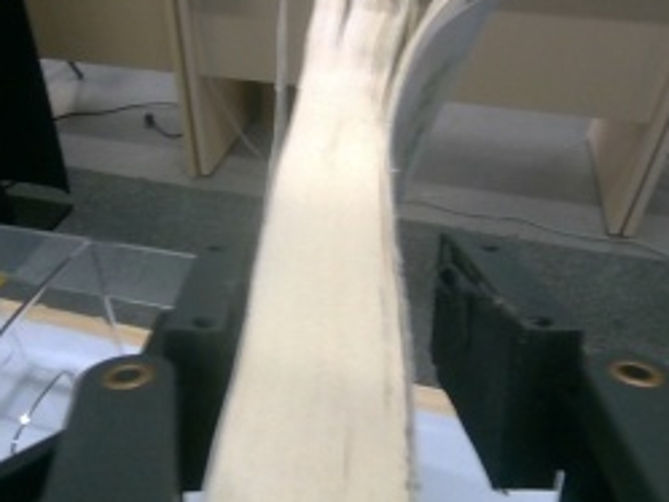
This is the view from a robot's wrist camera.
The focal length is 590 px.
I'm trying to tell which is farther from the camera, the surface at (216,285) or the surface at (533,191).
the surface at (533,191)
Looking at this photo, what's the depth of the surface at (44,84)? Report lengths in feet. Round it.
4 feet
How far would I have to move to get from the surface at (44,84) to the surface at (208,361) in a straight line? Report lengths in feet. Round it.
5 feet
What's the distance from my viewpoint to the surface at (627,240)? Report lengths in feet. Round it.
5 feet
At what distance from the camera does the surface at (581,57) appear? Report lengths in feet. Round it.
4 feet
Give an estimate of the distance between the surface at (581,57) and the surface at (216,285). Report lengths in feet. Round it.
5 feet
